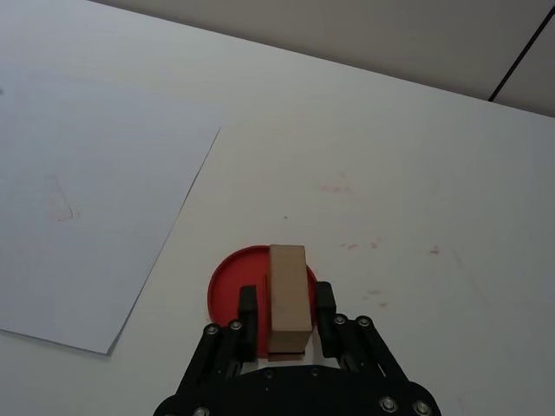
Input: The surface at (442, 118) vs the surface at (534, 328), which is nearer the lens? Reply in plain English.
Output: Between the surface at (442, 118) and the surface at (534, 328), the one closer to the camera is the surface at (534, 328).
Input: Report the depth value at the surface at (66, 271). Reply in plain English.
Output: The surface at (66, 271) lies at roughly 8 inches from the camera.
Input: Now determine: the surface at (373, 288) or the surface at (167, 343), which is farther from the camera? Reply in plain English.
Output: Measured from the camera, the farther of the surface at (373, 288) and the surface at (167, 343) is the surface at (373, 288).
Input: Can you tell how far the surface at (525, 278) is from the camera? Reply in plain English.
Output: In camera coordinates, the surface at (525, 278) has a depth of 9 inches.
